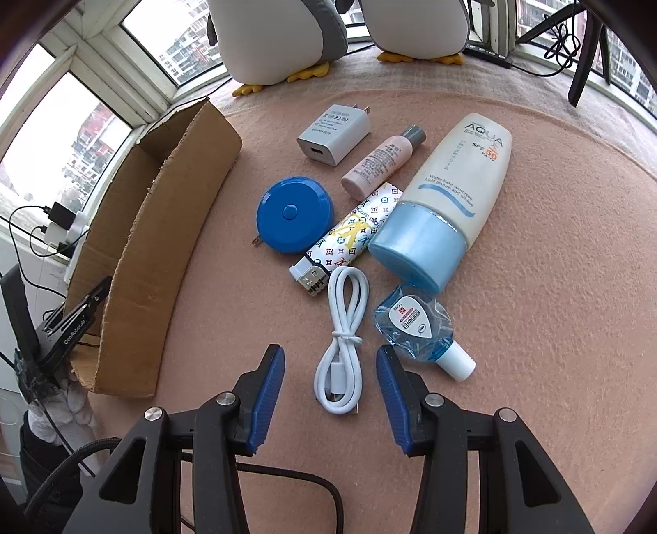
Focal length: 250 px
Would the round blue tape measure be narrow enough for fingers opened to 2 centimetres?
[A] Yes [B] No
B
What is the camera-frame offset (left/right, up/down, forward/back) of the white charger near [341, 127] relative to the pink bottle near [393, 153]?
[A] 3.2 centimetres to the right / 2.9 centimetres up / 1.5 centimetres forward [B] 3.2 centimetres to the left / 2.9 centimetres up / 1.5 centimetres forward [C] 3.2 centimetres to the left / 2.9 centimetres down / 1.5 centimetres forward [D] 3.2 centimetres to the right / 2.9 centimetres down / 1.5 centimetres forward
B
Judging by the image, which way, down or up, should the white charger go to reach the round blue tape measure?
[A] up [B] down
B
